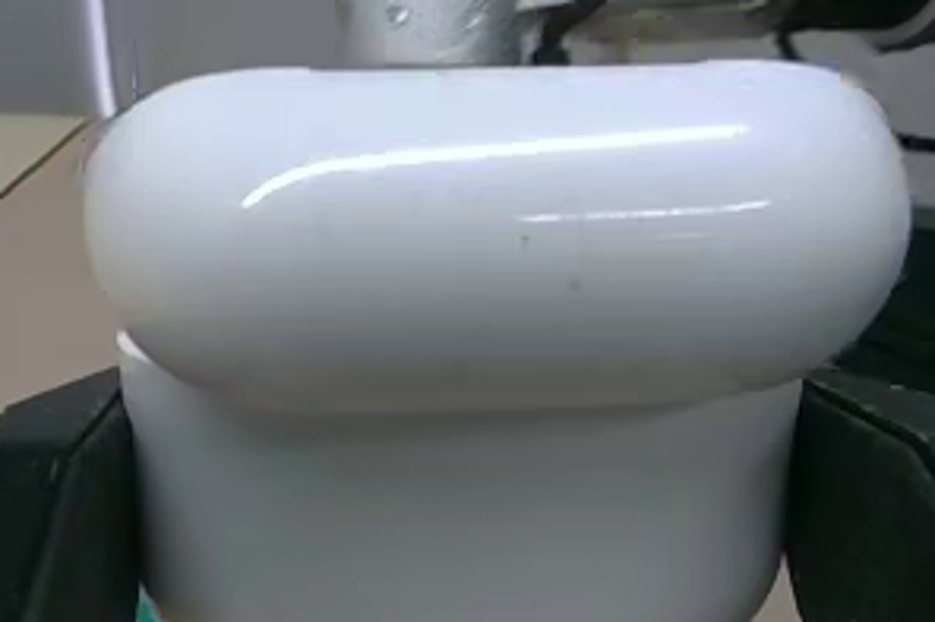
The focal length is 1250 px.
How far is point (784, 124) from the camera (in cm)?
7.6
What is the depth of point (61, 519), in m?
0.08
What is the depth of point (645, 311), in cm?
7.5
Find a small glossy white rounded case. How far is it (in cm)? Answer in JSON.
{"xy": [478, 326], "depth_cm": 7.5}
